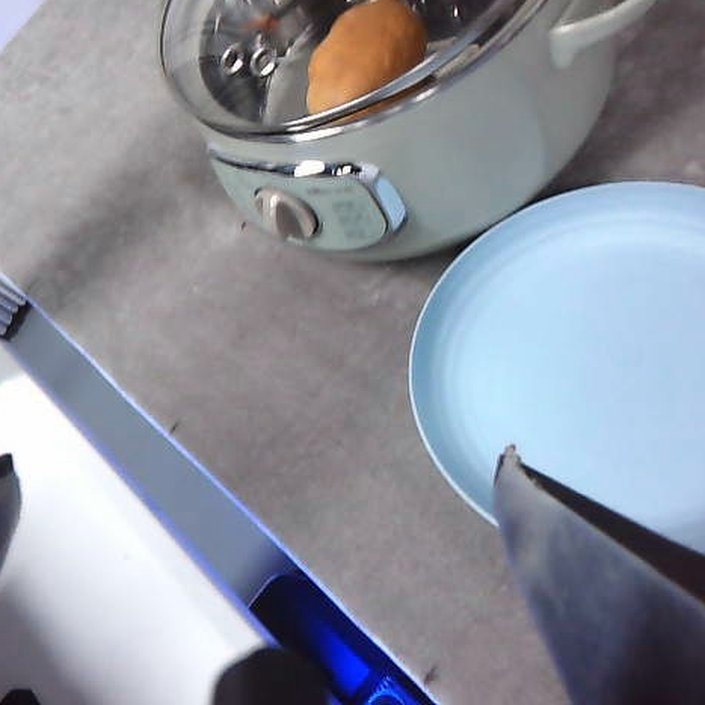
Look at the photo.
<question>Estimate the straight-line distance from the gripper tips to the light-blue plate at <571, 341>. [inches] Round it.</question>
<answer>11 in.</answer>
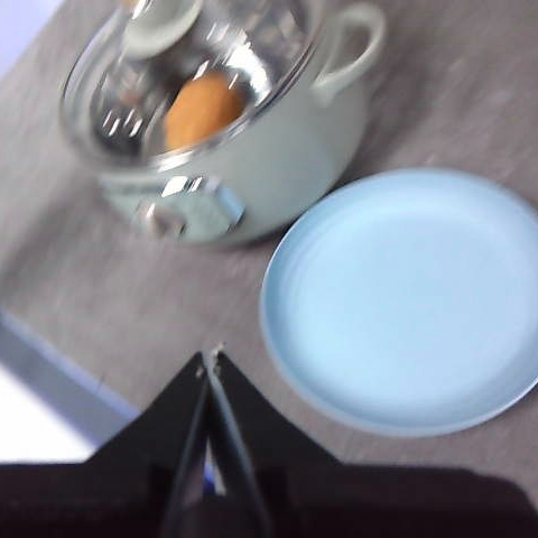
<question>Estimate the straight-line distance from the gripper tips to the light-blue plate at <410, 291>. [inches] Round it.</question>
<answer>11 in.</answer>
